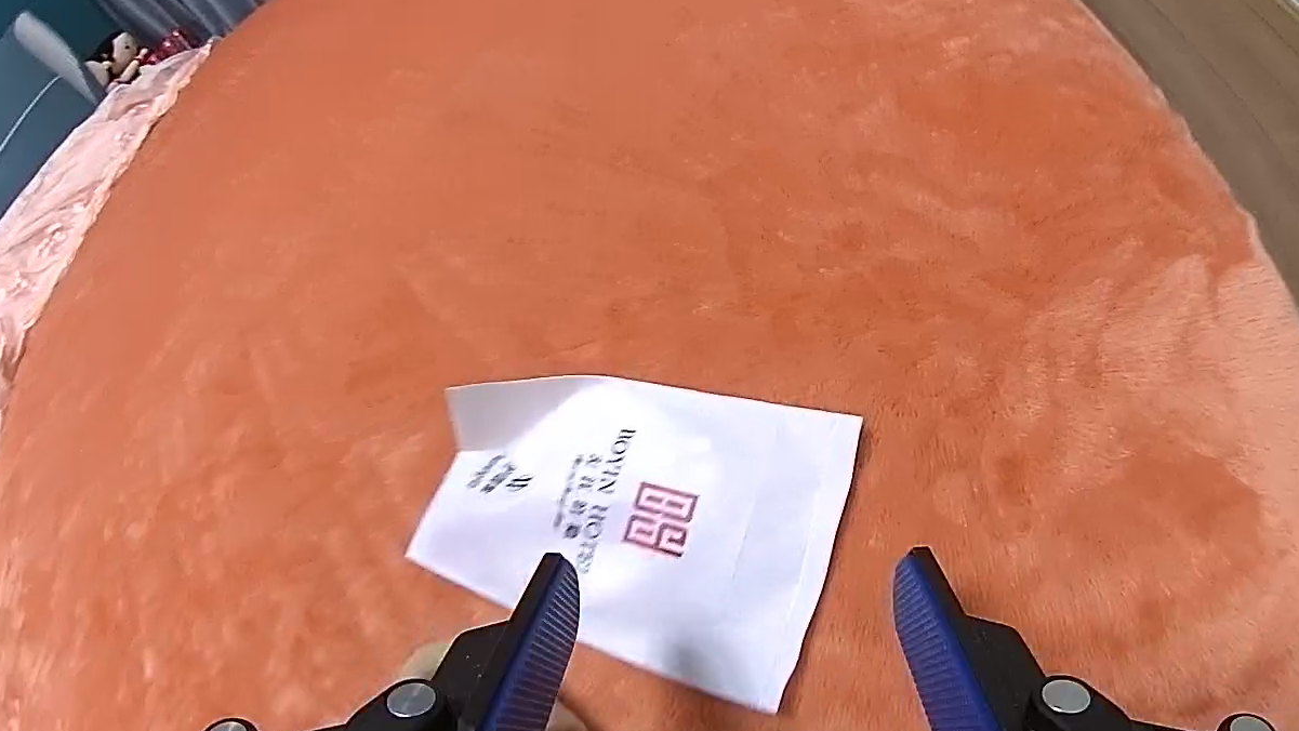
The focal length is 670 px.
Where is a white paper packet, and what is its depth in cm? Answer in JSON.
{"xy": [691, 512], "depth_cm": 15.3}
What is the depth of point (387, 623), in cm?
17.5
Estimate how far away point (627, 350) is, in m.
0.19
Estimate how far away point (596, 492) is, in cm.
16.0
